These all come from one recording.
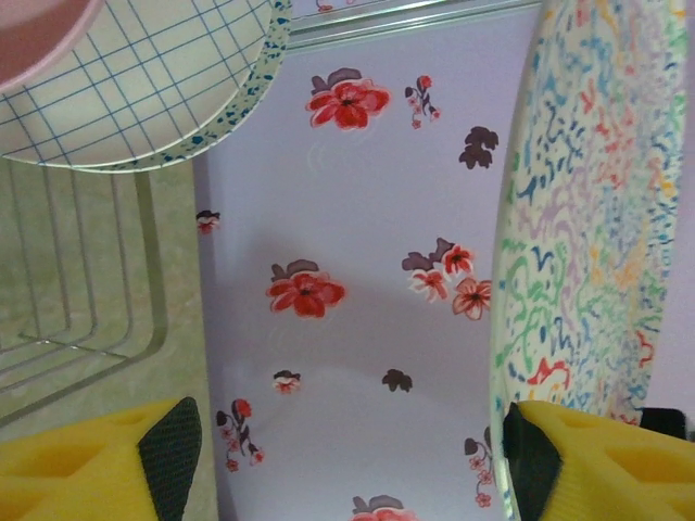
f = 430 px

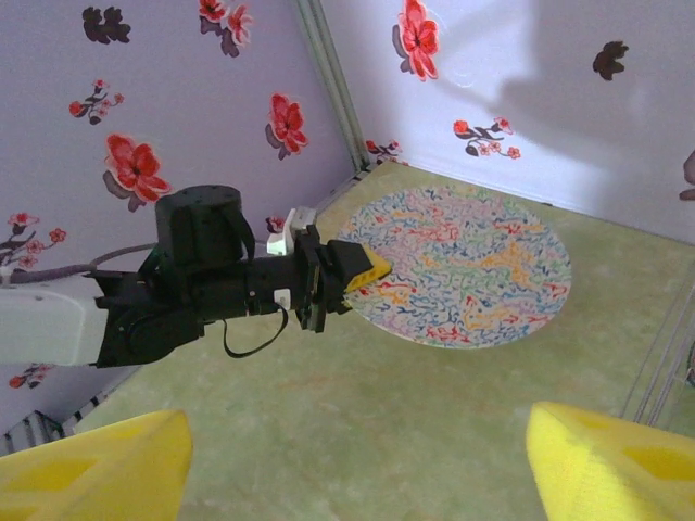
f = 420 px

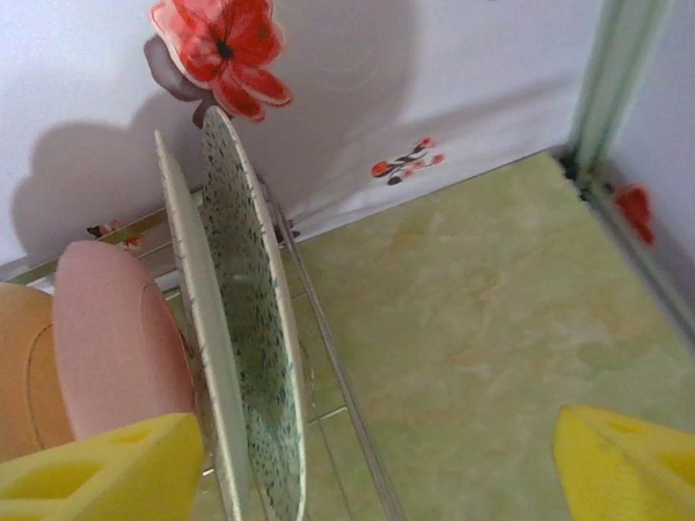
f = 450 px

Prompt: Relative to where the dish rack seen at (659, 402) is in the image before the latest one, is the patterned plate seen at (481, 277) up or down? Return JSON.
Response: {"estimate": "up"}

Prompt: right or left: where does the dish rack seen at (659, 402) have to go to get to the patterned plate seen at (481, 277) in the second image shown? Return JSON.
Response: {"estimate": "left"}

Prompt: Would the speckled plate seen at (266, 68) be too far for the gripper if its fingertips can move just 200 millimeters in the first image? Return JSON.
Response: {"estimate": true}

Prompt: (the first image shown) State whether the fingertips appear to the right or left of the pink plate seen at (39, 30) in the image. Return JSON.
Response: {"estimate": "right"}

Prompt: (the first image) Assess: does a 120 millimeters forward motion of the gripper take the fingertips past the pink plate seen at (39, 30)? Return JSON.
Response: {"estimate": false}

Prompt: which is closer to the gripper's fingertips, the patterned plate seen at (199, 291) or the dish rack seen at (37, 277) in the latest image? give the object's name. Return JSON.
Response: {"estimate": "patterned plate"}

